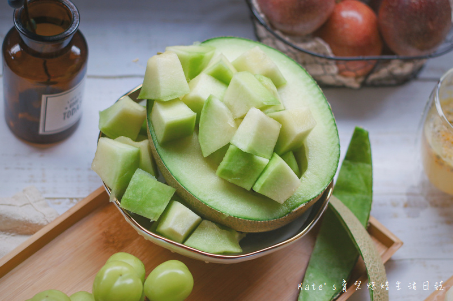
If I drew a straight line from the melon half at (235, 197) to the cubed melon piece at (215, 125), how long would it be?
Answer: about 4.4 cm
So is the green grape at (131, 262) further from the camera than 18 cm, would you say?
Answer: yep
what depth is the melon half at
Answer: about 36.1 cm
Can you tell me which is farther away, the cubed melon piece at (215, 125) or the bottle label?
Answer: the bottle label
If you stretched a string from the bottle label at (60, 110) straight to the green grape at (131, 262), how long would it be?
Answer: about 13.4 cm
